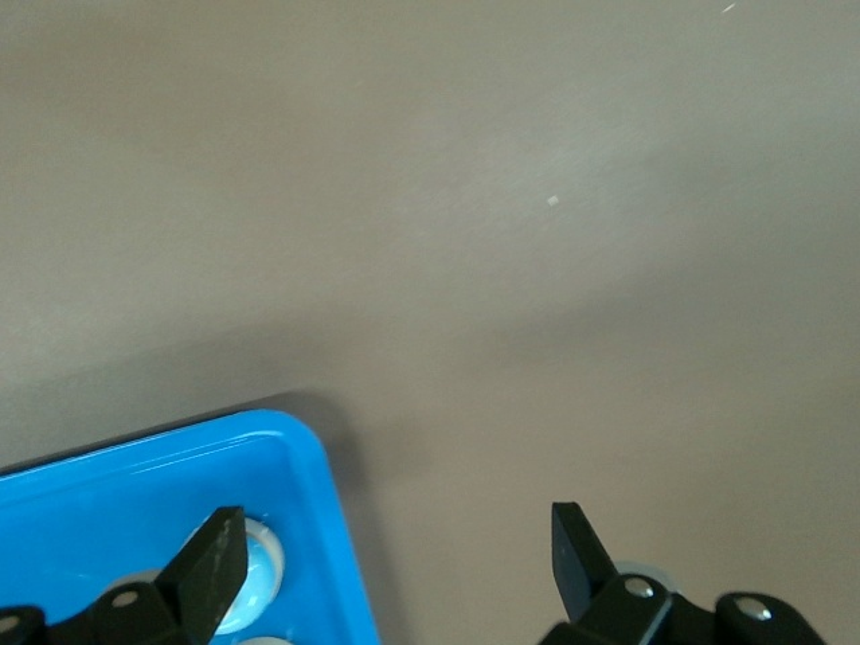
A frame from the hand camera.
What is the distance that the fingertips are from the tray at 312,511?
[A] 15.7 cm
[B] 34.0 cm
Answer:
A
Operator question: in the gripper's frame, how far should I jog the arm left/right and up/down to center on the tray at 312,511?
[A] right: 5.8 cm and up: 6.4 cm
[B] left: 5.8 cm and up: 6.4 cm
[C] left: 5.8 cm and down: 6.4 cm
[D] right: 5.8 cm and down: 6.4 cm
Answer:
C
